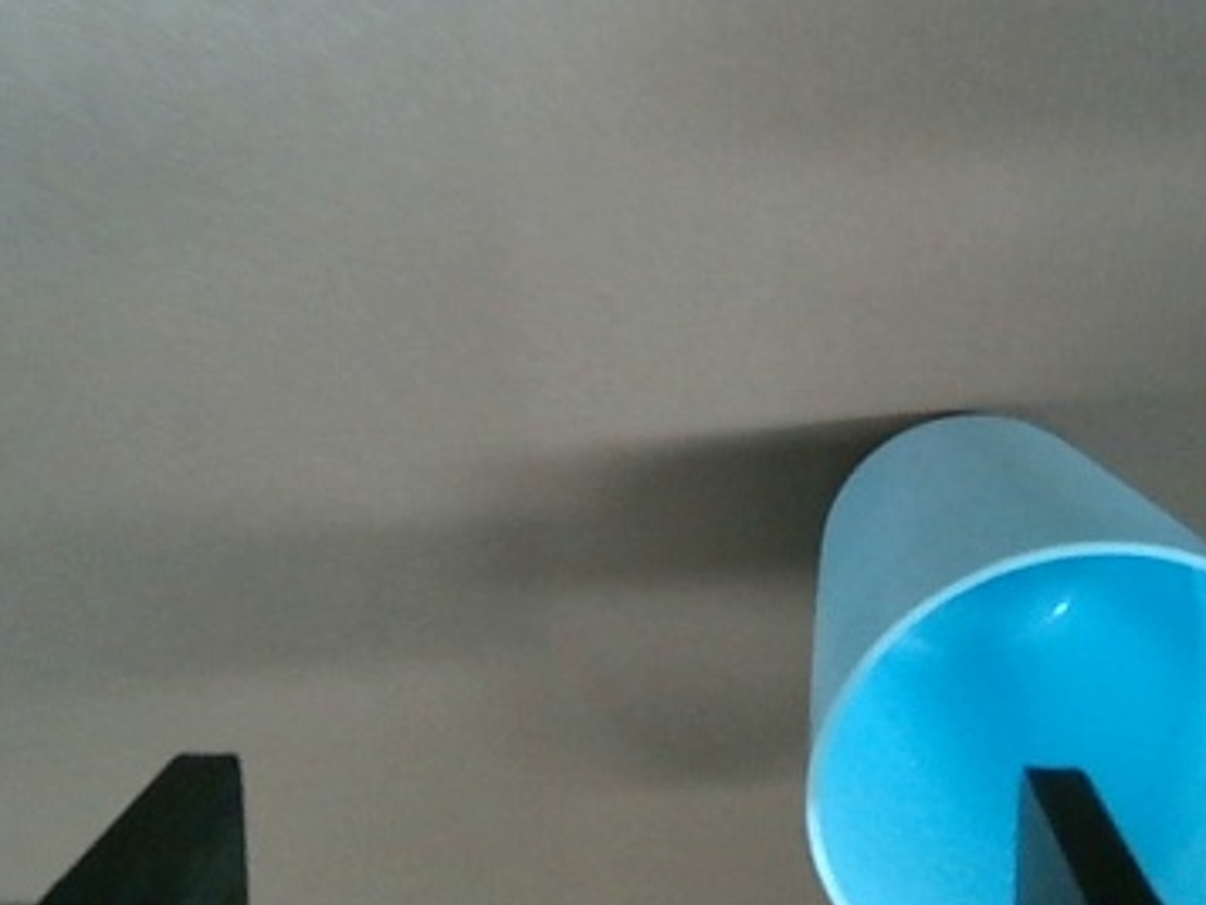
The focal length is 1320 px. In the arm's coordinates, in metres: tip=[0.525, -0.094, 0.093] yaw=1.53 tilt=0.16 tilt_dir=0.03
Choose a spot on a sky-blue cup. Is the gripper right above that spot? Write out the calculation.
Sky-blue cup: at (1017, 615)
Spot straight below the gripper: (657, 530)
Error right in the picture ≈ 0.072 m
Error up in the picture ≈ -0.019 m
Picture right, in the arm's axes = (cos(yaw), sin(yaw)) = (cos(1.53), sin(1.53)) = (0.041, 0.999)
Picture up, in the arm's axes = (-sin(yaw), cos(yaw)) = (-0.999, 0.041)
Move = error right · picture right + error up · picture up = 0.072 · (0.041, 0.999) + (-0.019) · (-0.999, 0.041) = (0.022, 0.071) m
New position = tip + move = (0.525, -0.094) + (0.022, 0.071) = (0.547, -0.023) m
Distance to move = √(0.022² + 0.071²) = 0.074 m
Lined up (within 0.02 m)? 0.074 ≥ 0.02, so no
